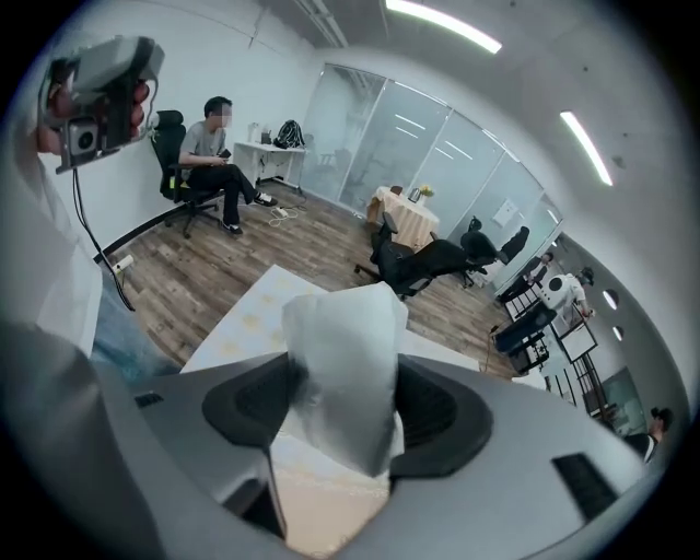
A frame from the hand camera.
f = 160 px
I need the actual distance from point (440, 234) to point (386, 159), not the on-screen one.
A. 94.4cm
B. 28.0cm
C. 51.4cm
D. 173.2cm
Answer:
D
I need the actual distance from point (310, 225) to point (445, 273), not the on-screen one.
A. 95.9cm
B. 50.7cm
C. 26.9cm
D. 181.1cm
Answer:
D
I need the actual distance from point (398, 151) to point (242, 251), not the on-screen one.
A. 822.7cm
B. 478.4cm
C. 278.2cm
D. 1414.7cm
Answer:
C
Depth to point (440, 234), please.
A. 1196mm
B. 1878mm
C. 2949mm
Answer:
C
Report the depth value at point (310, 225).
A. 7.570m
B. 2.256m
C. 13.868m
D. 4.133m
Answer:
B
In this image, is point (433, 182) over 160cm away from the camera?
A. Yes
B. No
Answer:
A
